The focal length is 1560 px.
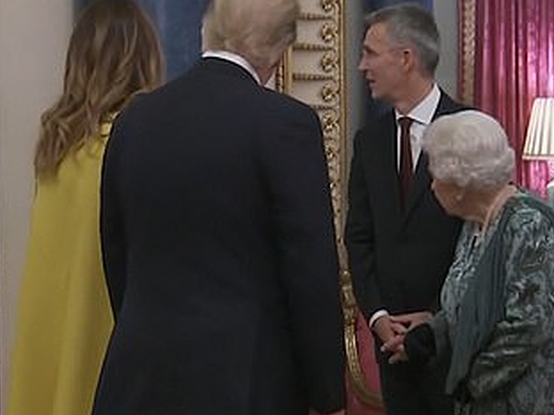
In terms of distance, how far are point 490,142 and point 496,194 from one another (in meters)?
0.13

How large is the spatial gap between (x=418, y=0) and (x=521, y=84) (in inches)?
38.9

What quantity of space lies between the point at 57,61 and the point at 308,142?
170cm

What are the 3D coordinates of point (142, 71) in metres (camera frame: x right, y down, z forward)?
(-0.31, -0.32, 3.65)

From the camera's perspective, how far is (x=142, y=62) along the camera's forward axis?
12.0 ft

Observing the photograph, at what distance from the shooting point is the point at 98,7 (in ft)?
12.0

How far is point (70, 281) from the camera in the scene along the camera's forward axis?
12.3 ft

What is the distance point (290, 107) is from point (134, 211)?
37 cm

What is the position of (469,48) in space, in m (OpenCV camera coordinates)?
(0.85, -0.70, 6.92)

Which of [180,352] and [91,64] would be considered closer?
[180,352]

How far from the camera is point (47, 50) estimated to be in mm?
4516

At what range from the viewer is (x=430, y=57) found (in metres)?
4.23

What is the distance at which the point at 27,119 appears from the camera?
14.8ft

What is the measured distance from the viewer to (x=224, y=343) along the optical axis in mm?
2983

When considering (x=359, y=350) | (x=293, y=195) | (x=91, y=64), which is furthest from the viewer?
(x=359, y=350)

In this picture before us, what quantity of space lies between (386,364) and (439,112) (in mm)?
704

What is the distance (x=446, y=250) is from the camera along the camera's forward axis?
13.2 ft

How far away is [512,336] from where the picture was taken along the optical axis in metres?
3.58

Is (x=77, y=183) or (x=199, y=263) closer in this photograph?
(x=199, y=263)

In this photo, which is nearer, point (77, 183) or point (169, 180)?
point (169, 180)

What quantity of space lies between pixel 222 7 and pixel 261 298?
59cm

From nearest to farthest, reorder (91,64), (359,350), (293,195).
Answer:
(293,195), (91,64), (359,350)

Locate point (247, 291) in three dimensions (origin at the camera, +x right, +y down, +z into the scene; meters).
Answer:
(-0.06, 0.16, 3.00)
